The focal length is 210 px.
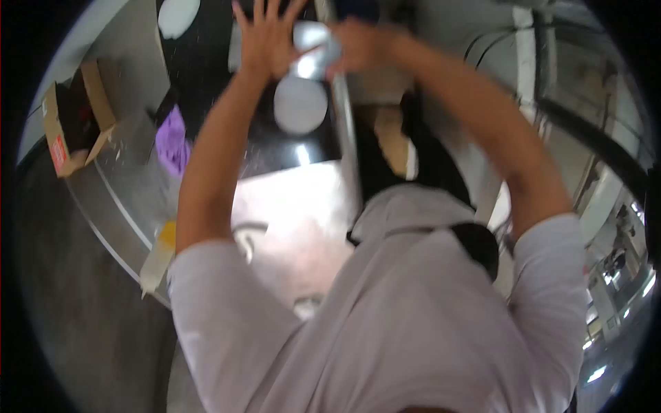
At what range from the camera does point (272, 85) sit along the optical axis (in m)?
0.315

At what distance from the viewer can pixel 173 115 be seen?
1.029 ft

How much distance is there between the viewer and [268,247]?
61.2 centimetres

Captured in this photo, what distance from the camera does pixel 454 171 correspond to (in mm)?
630

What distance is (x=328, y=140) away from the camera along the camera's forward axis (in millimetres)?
407

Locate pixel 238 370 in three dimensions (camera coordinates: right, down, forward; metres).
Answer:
(-0.081, 0.125, 0.122)

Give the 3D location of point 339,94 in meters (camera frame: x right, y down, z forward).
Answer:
(0.002, -0.229, 0.354)

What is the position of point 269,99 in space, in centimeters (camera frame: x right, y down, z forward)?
(-12.6, -21.0, 32.6)

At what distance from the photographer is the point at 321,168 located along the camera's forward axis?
51.4cm

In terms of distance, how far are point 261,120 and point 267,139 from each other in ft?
0.142

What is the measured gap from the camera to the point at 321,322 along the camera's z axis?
0.192 meters

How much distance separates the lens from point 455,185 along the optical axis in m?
0.595

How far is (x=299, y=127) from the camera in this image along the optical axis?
36.3cm
